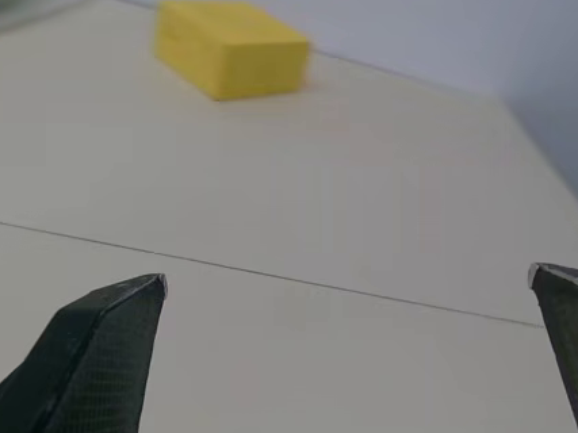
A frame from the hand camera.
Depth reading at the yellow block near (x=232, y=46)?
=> 42.7 centimetres
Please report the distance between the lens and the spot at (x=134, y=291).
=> 8.7 centimetres
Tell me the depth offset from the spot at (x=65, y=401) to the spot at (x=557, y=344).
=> 3.0 centimetres
